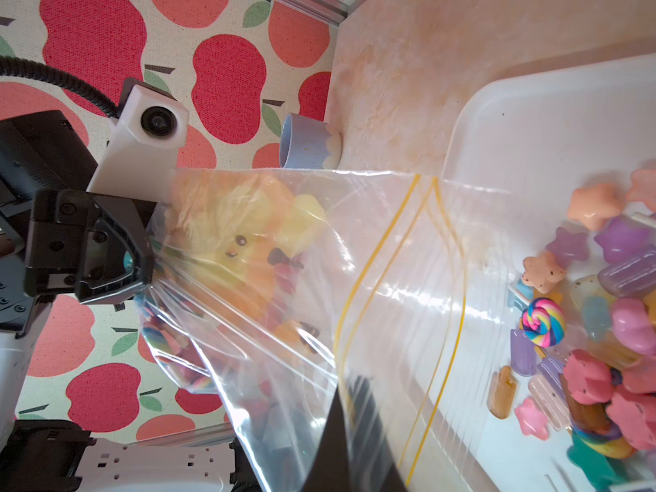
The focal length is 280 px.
1. Given the point at [545, 283] and the point at [365, 121], return the one closer to the camera.
The point at [545, 283].
2. Given the point at [357, 58] and the point at [648, 233], return the one closer to the camera.
The point at [648, 233].
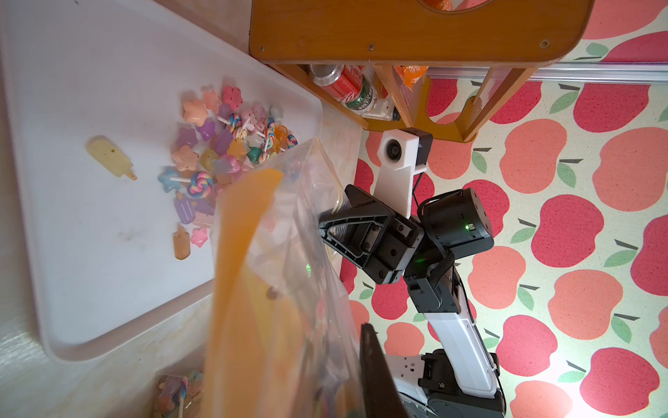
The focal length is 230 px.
3. Given the point at [331, 75] and the point at [187, 348], return the one closer to the camera.
The point at [187, 348].
4. Given the point at [110, 285] and the point at [221, 176], return the one closer to the camera.
The point at [110, 285].
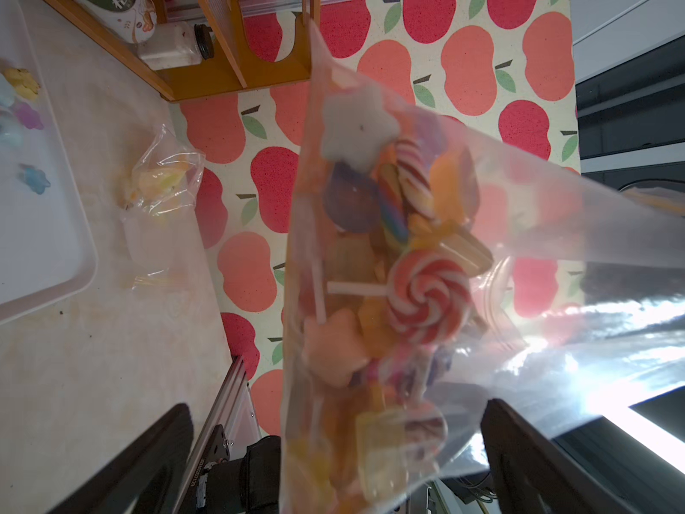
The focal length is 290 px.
5. Given the point at [0, 444] and the point at [603, 42], return the one closer to the camera.
The point at [0, 444].
6. Given the point at [266, 69] and the point at [498, 72], return the one closer to the camera.
The point at [266, 69].
